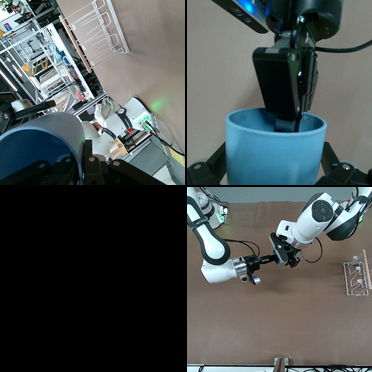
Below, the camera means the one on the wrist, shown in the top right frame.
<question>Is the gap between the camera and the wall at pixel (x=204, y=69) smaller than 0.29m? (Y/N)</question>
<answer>N</answer>
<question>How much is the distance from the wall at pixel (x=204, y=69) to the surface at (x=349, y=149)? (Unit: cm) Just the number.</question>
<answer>54.7</answer>
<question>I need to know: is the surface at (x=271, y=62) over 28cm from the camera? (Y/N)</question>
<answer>N</answer>
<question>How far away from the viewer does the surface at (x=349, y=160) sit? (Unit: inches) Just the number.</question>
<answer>19.8</answer>
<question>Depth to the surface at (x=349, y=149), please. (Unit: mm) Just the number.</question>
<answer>509</answer>
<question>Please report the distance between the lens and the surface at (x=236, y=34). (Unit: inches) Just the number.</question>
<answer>19.5</answer>
